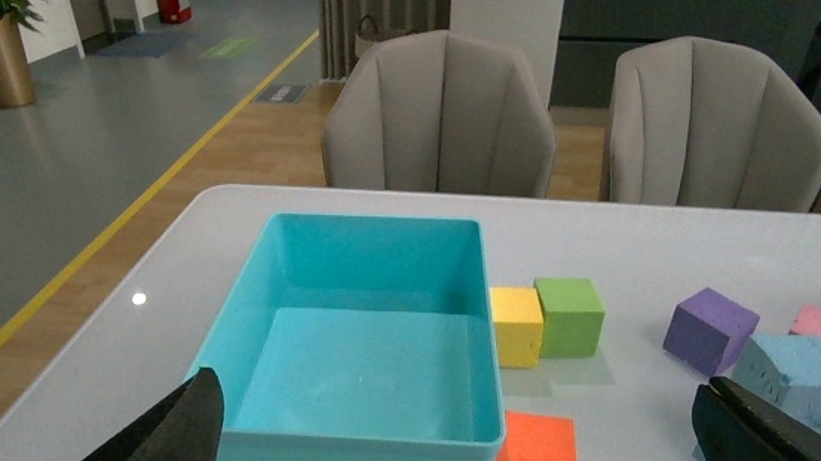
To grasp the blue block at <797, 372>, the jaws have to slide right.
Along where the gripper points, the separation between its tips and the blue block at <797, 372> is 25.9 centimetres.
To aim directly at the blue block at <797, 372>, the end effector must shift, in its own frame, down.
